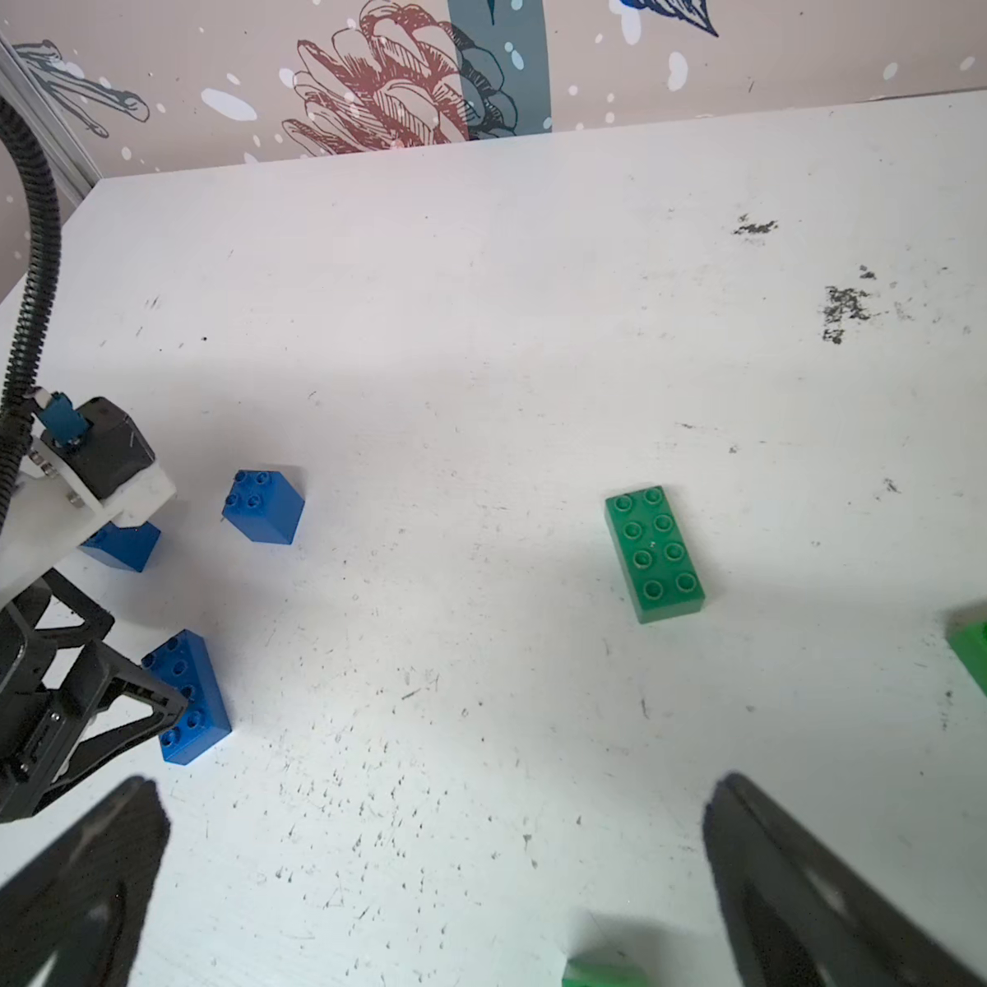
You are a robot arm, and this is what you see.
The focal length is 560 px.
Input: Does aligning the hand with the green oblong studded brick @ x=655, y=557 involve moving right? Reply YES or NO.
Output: YES
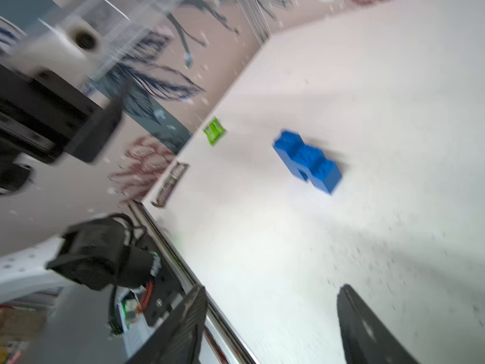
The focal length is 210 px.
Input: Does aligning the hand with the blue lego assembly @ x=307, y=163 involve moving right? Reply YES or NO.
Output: YES
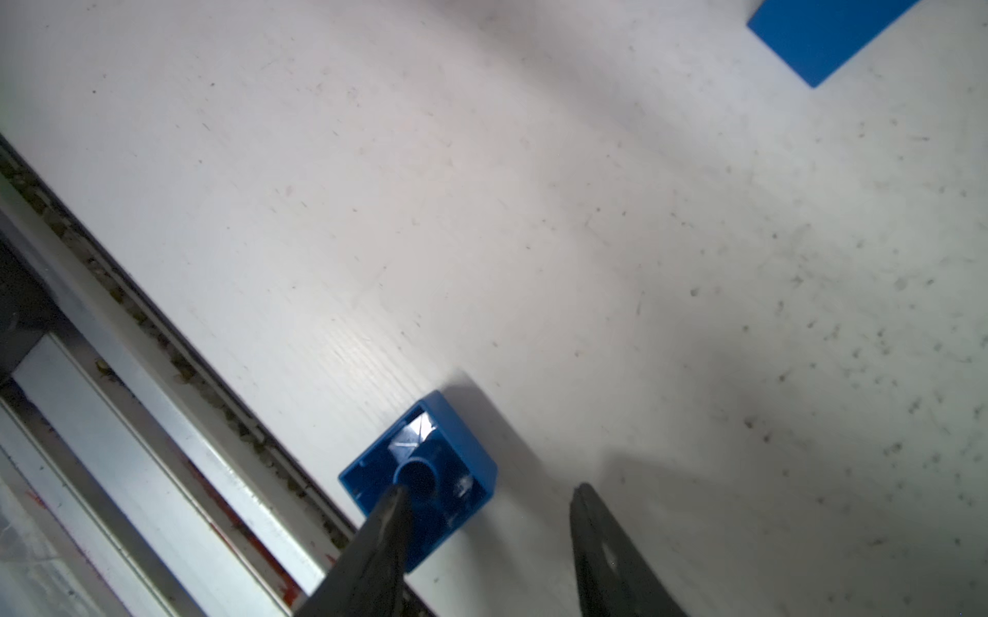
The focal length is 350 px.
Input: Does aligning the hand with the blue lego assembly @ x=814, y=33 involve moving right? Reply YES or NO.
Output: YES
